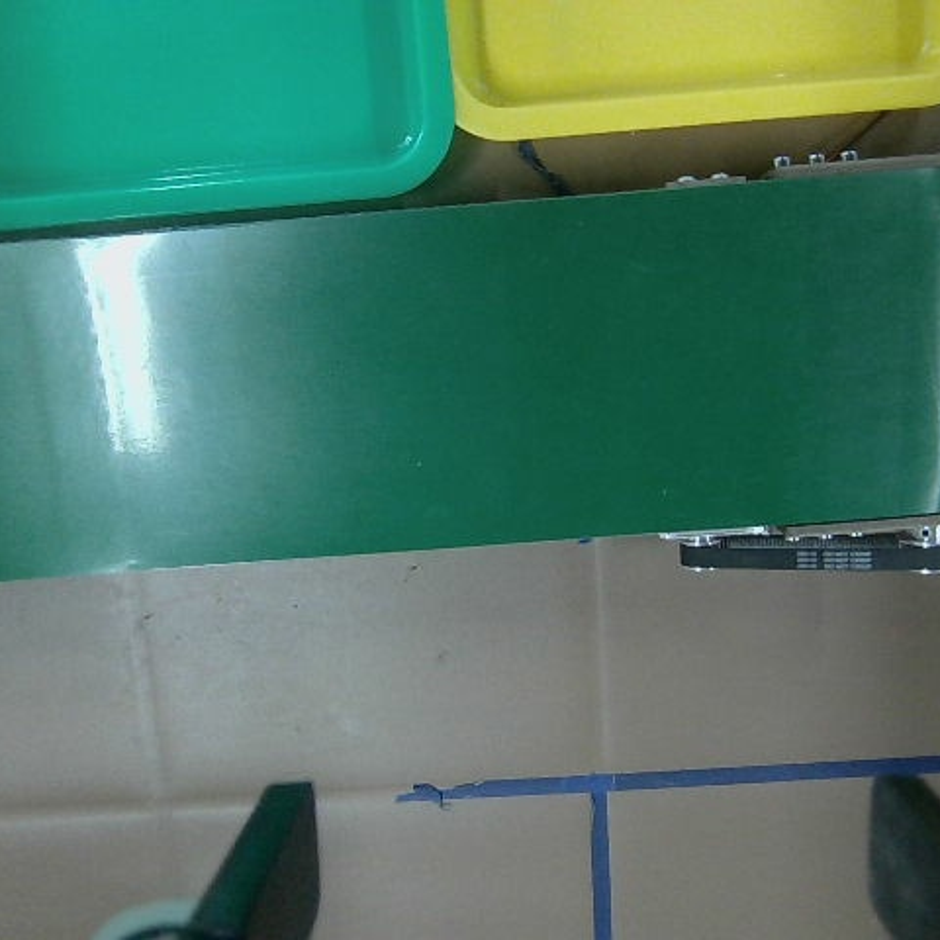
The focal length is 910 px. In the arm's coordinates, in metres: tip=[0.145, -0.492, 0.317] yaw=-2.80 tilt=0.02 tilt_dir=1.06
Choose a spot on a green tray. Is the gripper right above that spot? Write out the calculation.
Green tray: at (44, 112)
Spot straight below the gripper: (559, 540)
Gap right in the picture ≈ -0.249 m
Gap up in the picture ≈ 0.207 m
Picture right, in the arm's axes = (cos(yaw), sin(yaw)) = (cos(-2.80), sin(-2.80)) = (-0.942, -0.335)
Picture up, in the arm's axes = (-sin(yaw), cos(yaw)) = (0.335, -0.942)
Move = gap right * picture right + gap up * picture up = -0.249 * (-0.942, -0.335) + 0.207 * (0.335, -0.942) = (0.304, -0.112) m
Target = tip + move = (0.145, -0.492) + (0.304, -0.112) = (0.449, -0.604) m
Length of the move = sqrt(0.304^2 + (-0.112)^2) = 0.324 m
Lined up (within 0.02 m)? 0.324 >= 0.02, so no
